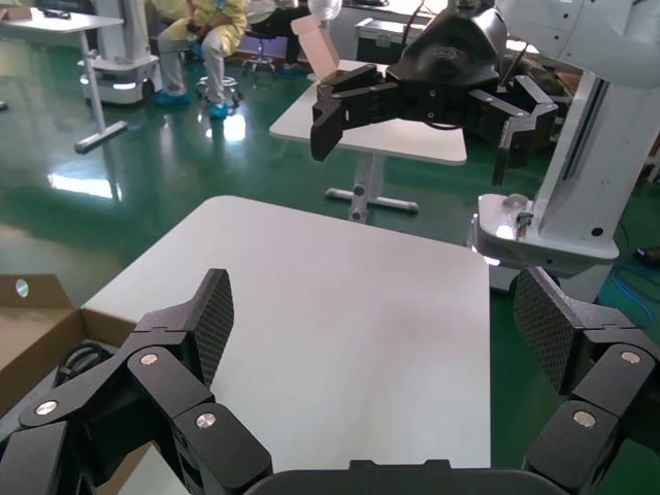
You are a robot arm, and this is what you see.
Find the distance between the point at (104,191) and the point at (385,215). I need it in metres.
approximately 1.6 meters
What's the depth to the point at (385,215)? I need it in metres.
approximately 2.6 meters
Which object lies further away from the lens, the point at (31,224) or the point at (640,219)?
the point at (640,219)
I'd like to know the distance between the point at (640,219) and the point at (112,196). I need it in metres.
approximately 3.3 meters
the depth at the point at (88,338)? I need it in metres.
approximately 0.6 meters
